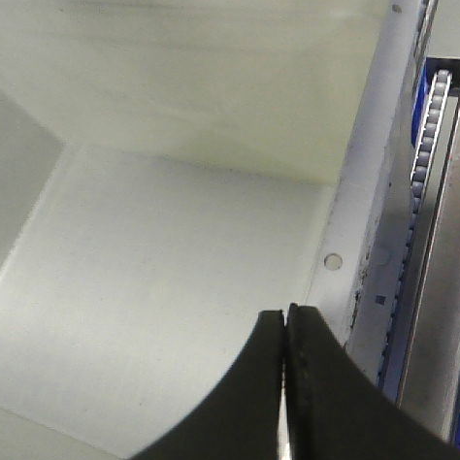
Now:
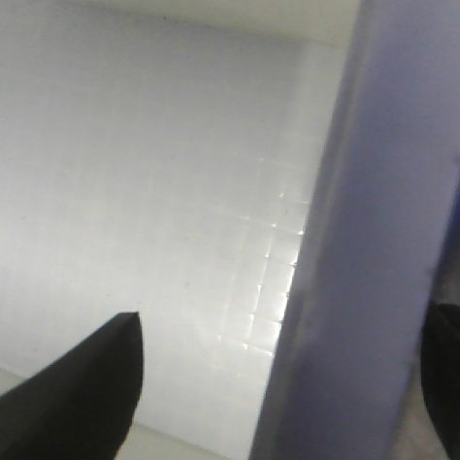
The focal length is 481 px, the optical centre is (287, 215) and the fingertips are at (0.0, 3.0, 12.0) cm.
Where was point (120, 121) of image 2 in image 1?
[189, 233]
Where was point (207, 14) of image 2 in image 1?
[260, 166]
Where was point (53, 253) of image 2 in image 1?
[121, 327]
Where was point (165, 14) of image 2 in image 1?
[231, 167]
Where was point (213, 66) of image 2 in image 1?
[259, 199]
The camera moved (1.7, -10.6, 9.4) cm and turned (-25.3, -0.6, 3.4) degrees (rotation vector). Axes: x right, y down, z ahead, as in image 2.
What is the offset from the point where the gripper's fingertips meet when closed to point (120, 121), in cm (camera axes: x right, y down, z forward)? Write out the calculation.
Same point in image 1: (189, 233)
Lens distortion: small
Without the rotation = (189, 233) rotated by (25.3, 0.6, -3.4) degrees = (181, 16)
Parallax in y = 16 - 121 = -105 px
Pixels from centre = 16 - 215 = -199 px
Depth = (focal length × move down - pixels from centre × move ahead) / parallax = (481 × (-10.6) - (-199) × 9.4) / (-105) = (-5098.6 - (-1870.6)) / (-105) = -3228 / (-105) = 30.7 cm
Right of the camera = (x - centre x) × depth / focal length = (120 - 287) × 30.7 / 481 = -10.7 cm
Down from the camera = (y - centre y) × depth / focal length = (121 - 215) × 30.7 / 481 = -6.0 cm
From the fingertips = (right, down, depth) - fingertips = (-10.7, -6.0, 30.7) - (0.0, 3.0, 12.0) = (-10.7, -9.0, 18.7) cm
Would closing now pinch that exact spot? no
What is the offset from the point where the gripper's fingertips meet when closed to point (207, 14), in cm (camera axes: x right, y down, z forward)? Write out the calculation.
Same point in image 1: (260, 166)
Lens distortion: small
Without the rotation = (260, 166) rotated by (25.3, 0.6, -3.4) degrees = (251, -73)
Parallax in y = -73 - 14 = -87 px
Pixels from centre = -73 - 215 = -288 px
Depth = (focal length × move down - pixels from centre × move ahead) / parallax = (481 × (-10.6) - (-288) × 9.4) / (-87) = (-5098.6 - (-2707.2)) / (-87) = -2391.4 / (-87) = 27.5 cm
Right of the camera = (x - centre x) × depth / focal length = (207 - 287) × 27.5 / 481 = -4.6 cm
Down from the camera = (y - centre y) × depth / focal length = (14 - 215) × 27.5 / 481 = -11.5 cm
From the fingertips = (right, down, depth) - fingertips = (-4.6, -11.5, 27.5) - (0.0, 3.0, 12.0) = (-4.6, -14.5, 15.5) cm
Would closing now pinch that exact spot? no
